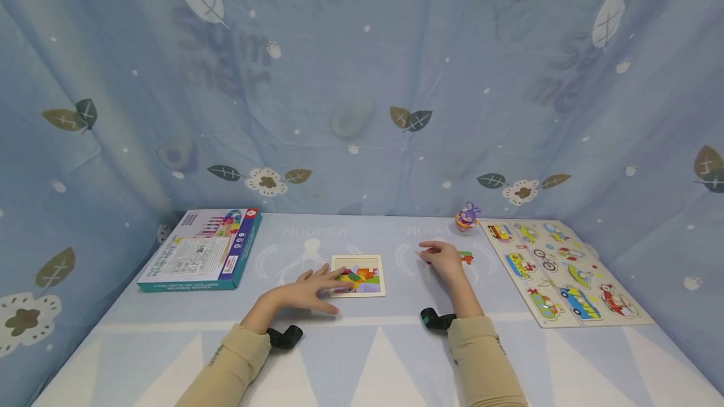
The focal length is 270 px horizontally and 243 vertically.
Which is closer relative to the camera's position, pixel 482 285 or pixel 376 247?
pixel 482 285

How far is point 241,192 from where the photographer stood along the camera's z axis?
651mm

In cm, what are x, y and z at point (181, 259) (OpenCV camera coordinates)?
(-36.1, 12.2, 52.8)

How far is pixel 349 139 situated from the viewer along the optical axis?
560 mm

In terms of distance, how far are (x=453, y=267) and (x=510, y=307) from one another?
150 millimetres

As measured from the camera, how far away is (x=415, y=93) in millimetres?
498

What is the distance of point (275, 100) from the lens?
500 millimetres

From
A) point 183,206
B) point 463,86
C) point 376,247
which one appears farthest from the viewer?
point 183,206

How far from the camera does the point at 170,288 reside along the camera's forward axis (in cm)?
50.0

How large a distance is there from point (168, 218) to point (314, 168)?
16.49 inches

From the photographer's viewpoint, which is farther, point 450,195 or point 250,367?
point 450,195

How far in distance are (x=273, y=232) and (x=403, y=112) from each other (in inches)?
16.84

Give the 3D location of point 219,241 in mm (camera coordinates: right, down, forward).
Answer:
(-311, 88, 570)

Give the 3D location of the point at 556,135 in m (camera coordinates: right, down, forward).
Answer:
(0.403, -0.161, 0.561)

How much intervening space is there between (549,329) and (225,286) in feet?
1.975

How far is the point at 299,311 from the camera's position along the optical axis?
0.484 m

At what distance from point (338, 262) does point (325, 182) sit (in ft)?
0.688

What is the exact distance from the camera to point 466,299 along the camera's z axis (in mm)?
448

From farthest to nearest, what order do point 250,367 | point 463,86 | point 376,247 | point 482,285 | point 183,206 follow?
point 183,206
point 376,247
point 482,285
point 463,86
point 250,367

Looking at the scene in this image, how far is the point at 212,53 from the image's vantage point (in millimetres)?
444

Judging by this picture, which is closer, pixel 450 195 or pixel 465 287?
pixel 465 287

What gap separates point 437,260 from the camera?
52.8 centimetres

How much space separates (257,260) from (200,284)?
11.2cm
